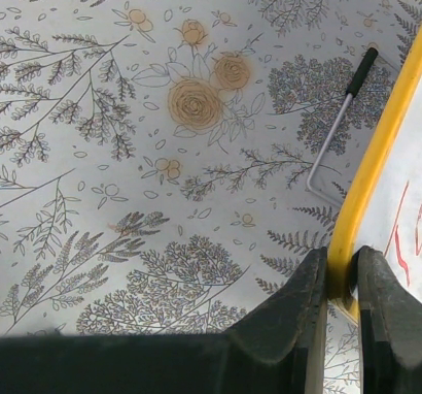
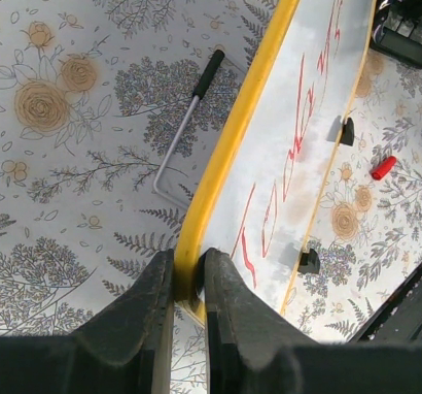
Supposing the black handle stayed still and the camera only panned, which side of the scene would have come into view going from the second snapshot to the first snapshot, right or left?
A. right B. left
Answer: B.
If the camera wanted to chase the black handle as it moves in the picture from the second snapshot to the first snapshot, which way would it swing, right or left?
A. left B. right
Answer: B.
